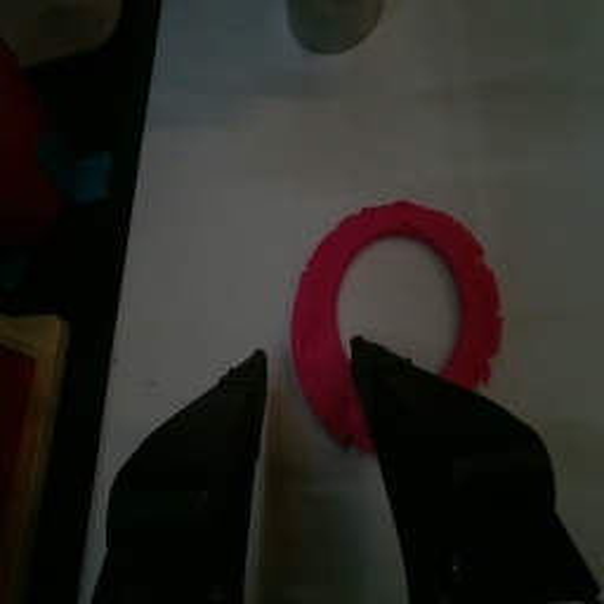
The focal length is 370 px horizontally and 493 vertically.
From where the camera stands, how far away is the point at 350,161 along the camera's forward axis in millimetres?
159

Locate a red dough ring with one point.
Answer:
(395, 319)

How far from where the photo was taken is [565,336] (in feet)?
0.419

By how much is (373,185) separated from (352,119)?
27mm

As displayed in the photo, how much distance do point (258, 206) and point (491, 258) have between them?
0.312 feet

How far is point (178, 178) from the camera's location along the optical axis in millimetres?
170

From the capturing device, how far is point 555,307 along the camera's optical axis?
131mm

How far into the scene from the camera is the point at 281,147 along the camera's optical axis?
0.166 metres

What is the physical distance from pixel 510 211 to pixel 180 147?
0.476 ft

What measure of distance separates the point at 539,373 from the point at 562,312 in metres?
0.020

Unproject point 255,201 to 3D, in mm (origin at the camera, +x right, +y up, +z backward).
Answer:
(-20, 33, -161)

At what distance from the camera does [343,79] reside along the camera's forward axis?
0.170 meters

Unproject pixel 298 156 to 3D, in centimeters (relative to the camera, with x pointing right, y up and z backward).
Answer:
(-0.2, 4.9, -16.3)

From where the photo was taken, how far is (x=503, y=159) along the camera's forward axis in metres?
0.148

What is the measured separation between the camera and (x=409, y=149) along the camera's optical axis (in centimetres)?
15.6

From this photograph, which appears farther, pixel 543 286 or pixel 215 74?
pixel 215 74
